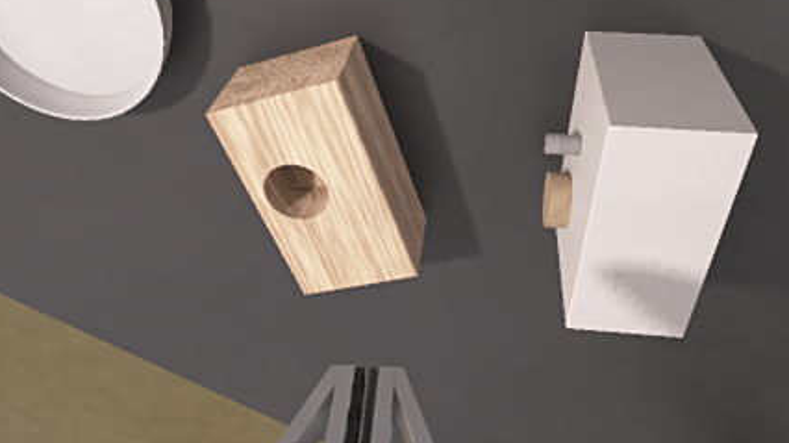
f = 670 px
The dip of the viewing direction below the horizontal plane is 52°.
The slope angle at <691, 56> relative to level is 90°.
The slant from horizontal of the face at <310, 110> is 0°.
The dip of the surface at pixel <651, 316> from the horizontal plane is 0°.
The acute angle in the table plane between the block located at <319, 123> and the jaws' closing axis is 72°.
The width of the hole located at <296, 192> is 23 millimeters.
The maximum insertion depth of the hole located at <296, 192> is 20 millimeters.
